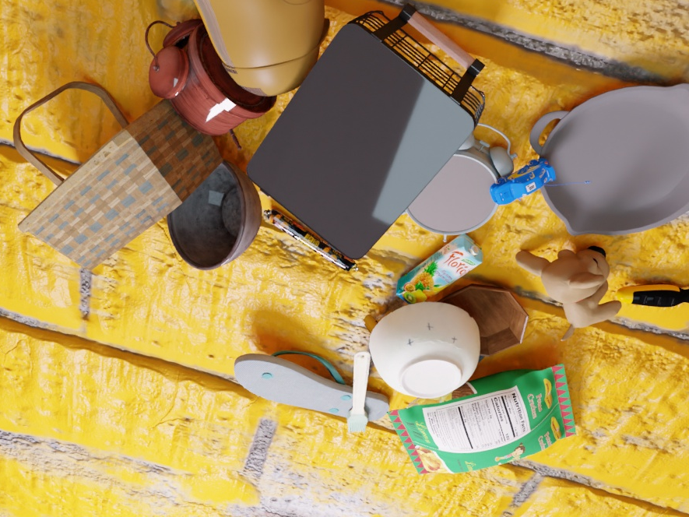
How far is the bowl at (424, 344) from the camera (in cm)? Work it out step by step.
Opposite edges: (368, 350), (480, 350)
Actual span across the view ≈ 15.1 cm
Apparent span = 480 - 368 = 112 px
Focal length ≈ 710 px
Distance from the camera = focal length × actual span / apparent span = 710 × 15.1 / 112 = 95.7 cm
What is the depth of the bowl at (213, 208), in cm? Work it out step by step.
Opposite edges: (180, 256), (253, 184)
Actual span across the view ≈ 13.1 cm
Apparent span = √((253 - 180)² + (256 - 184)²) = 103 px
Distance from the camera = focal length × actual span / apparent span = 710 × 13.1 / 103 = 90.3 cm
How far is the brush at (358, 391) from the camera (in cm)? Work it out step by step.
Opposite edges: (360, 351), (357, 432)
Actual span across the view ≈ 12.3 cm
Apparent span = √((360 - 357)² + (432 - 351)²) = 81 px
Distance from the camera = focal length × actual span / apparent span = 710 × 12.3 / 81 = 107.8 cm
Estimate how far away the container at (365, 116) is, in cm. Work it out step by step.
Opposite edges: (454, 43), (306, 226)
Actual span across the view ≈ 25.5 cm
Apparent span = √((454 - 306)² + (226 - 43)²) = 235 px
Distance from the camera = focal length × actual span / apparent span = 710 × 25.5 / 235 = 77.0 cm
